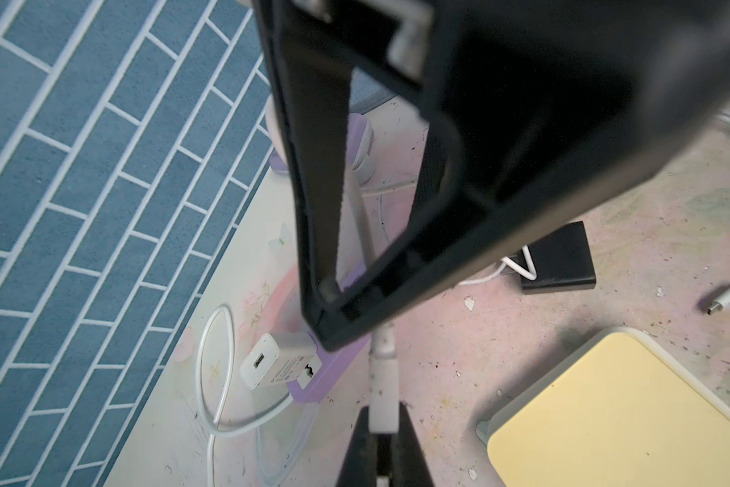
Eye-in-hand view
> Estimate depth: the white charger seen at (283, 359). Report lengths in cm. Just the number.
27.0
